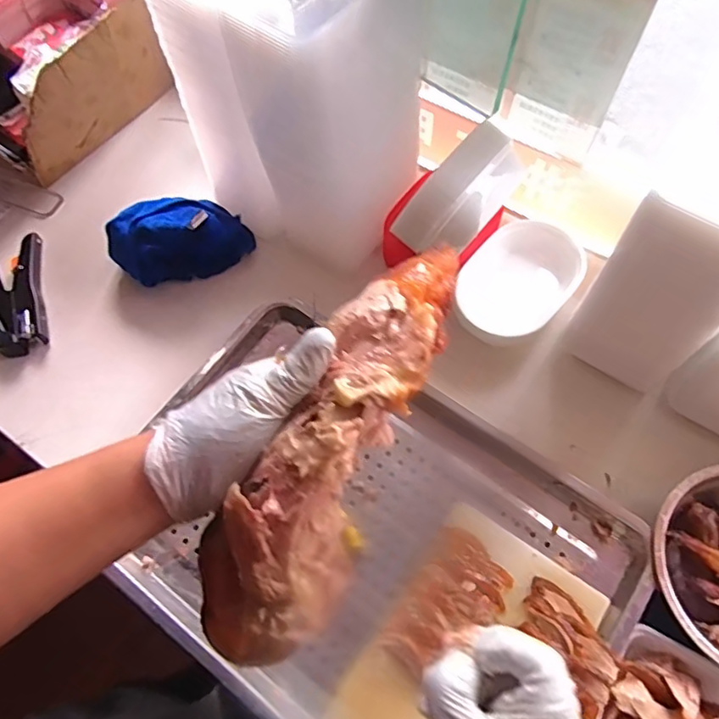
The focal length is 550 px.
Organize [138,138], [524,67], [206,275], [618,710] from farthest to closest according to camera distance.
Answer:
1. [138,138]
2. [206,275]
3. [524,67]
4. [618,710]

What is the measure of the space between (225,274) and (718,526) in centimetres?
63.2

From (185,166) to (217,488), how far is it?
63.9cm

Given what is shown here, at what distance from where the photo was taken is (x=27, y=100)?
27.49 inches

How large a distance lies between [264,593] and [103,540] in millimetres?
102

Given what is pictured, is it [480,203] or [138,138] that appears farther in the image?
[138,138]

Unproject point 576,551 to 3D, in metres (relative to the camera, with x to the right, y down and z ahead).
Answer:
(0.209, 0.185, 0.533)

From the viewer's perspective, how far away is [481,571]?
1.695 ft

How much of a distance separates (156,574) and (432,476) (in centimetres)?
29.1

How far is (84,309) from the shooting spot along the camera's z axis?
72.1 centimetres

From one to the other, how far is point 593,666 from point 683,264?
1.139ft

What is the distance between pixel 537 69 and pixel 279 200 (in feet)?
1.072

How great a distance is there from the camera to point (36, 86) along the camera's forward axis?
668mm

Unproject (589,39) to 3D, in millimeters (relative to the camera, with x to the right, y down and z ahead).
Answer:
(221, -307, 531)

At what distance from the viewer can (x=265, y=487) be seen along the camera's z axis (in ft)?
1.007

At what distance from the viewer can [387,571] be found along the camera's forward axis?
21.74 inches

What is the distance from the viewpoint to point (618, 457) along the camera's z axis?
25.05 inches

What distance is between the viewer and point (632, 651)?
0.508 m

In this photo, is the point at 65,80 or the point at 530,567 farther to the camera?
the point at 65,80

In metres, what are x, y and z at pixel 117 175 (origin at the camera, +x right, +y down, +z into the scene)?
(-0.360, -0.273, 0.823)

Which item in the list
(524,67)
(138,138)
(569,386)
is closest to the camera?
(524,67)

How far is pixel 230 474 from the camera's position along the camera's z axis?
32.0 cm

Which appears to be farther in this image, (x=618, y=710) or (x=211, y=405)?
(x=618, y=710)
